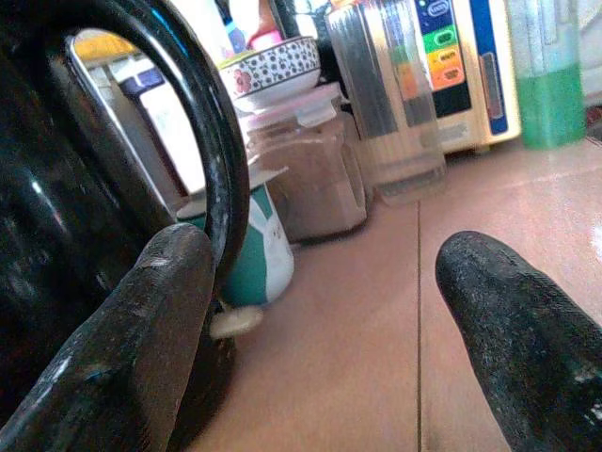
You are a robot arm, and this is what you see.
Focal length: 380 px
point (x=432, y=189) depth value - 41.9 cm.
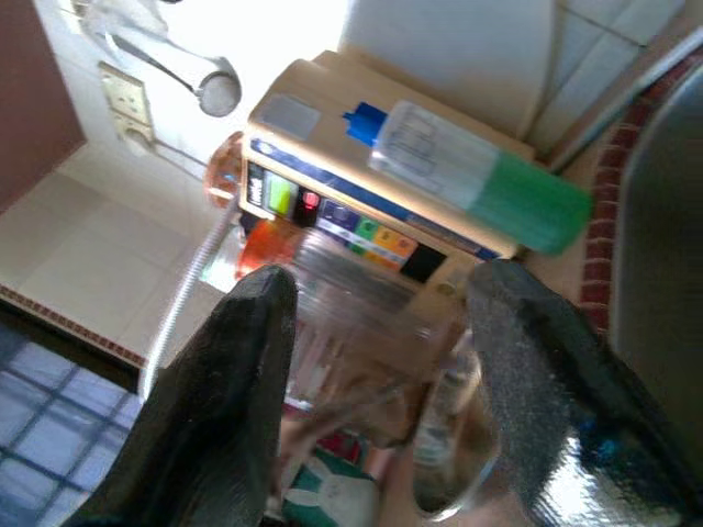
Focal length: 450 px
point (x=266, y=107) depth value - 39.7 cm.
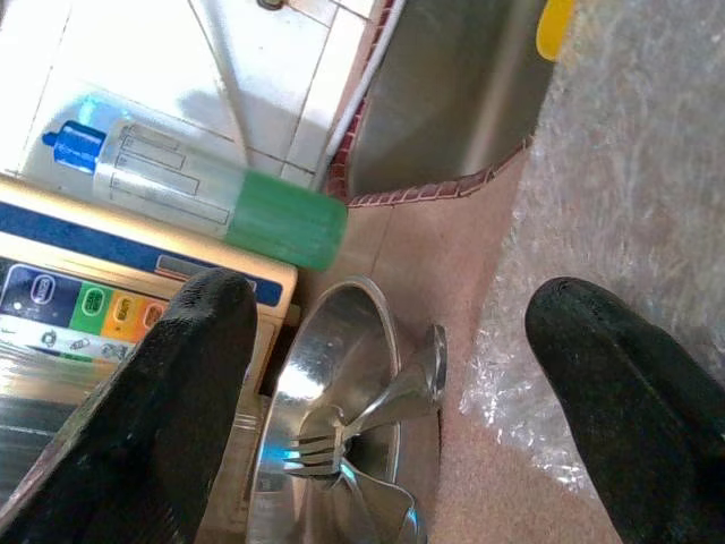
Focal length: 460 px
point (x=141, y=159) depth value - 30.3 cm.
